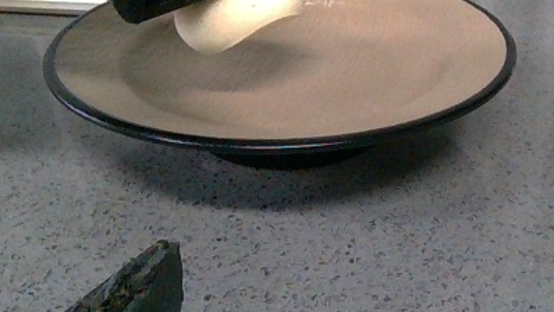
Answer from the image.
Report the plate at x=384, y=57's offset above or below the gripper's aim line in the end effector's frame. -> Down 0.049 m.
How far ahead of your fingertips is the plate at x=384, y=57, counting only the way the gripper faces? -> 0.213 m.
